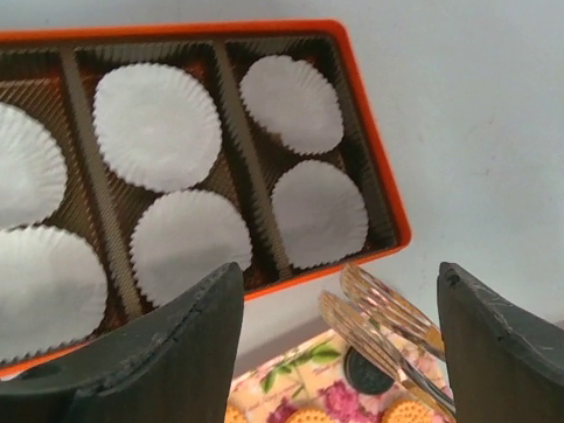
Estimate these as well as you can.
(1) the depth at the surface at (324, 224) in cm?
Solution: 42.6
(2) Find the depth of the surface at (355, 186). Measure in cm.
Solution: 43.0
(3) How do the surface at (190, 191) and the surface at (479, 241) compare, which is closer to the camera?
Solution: surface at (190, 191)
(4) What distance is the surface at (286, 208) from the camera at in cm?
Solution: 41.1
